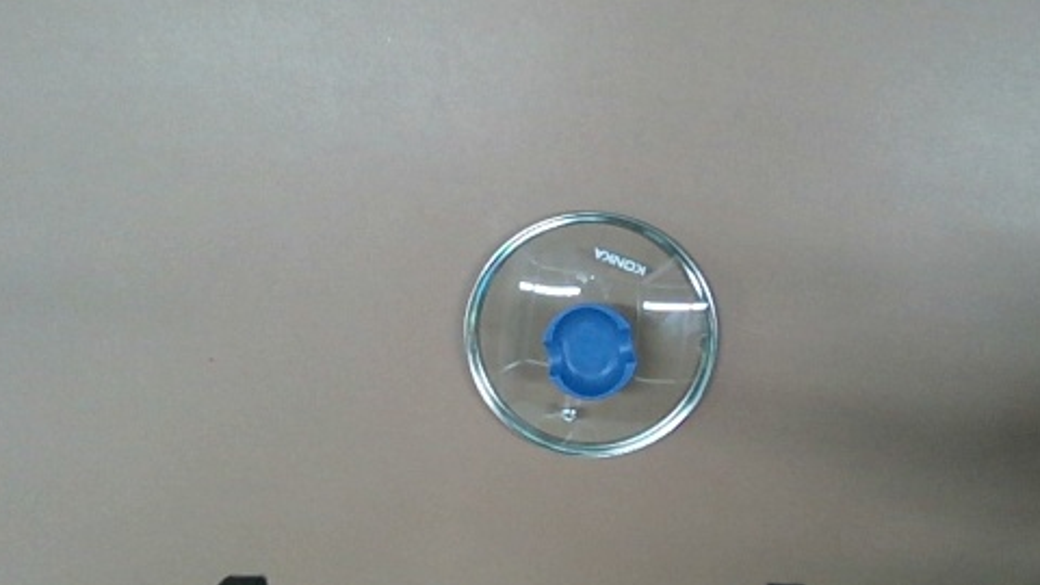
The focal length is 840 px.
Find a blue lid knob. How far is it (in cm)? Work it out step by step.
Pixel: (590, 343)
Opposite edges: (582, 304), (598, 398)
Apparent span = sqrt((598 - 582)^2 + (398 - 304)^2) = 95 px
Actual span: about 6.0 cm
Depth = focal length * actual span / apparent span = 840 * 6.0 / 95 = 53.1 cm
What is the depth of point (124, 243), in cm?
58.1
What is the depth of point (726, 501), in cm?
60.2
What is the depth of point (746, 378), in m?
0.58
